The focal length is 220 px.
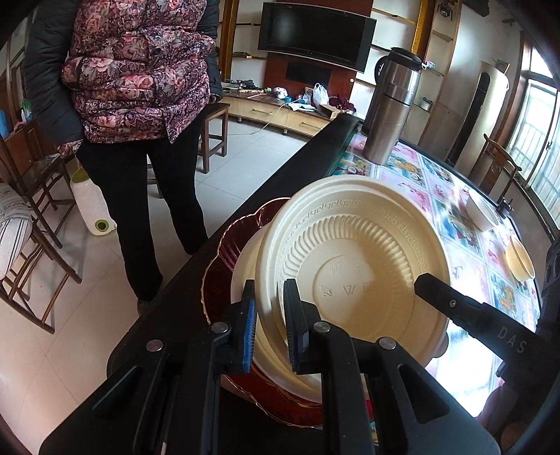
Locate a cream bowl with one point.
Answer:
(522, 259)

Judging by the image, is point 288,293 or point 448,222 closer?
point 288,293

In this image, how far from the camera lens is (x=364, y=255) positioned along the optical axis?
155mm

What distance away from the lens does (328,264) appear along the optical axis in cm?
15.1

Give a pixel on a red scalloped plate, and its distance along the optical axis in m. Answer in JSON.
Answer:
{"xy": [228, 277], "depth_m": 0.145}

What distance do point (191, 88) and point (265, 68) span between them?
7.989 feet

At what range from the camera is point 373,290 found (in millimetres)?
148

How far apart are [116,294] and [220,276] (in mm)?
1028

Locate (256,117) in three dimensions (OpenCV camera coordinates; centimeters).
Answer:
(-14.0, -125.5, 219.0)

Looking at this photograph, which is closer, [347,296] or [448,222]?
[347,296]

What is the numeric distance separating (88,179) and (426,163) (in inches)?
58.69

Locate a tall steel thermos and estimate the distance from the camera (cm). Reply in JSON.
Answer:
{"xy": [392, 105], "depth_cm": 32.1}

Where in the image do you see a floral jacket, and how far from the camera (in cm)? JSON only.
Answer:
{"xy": [140, 70], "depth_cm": 25.6}

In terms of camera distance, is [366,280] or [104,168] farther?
[104,168]

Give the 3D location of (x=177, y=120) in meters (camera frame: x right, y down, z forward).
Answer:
(-0.190, -0.226, 0.381)

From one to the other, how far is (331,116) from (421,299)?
7.121ft

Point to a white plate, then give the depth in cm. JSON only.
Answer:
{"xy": [245, 266], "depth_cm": 13.9}

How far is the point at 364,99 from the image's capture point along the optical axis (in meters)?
1.921

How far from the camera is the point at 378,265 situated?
153 mm

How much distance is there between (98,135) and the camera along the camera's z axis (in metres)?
0.292

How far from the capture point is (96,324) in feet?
2.294

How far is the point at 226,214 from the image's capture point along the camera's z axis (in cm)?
127.0

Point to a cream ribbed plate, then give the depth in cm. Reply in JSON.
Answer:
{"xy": [357, 266], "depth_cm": 15.3}
